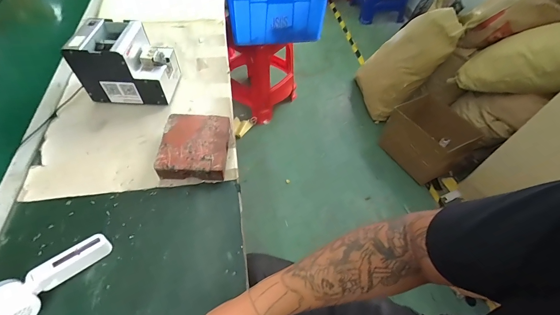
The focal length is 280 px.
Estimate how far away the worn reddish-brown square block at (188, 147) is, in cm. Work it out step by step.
Edge pixels: (158, 148), (228, 148)
Physical size: about 14.6 cm
Size in the image = 228 - 158 = 70 px
Distance from the camera = focal length * physical size / size in the image = 280 * 14.6 / 70 = 58.4 cm
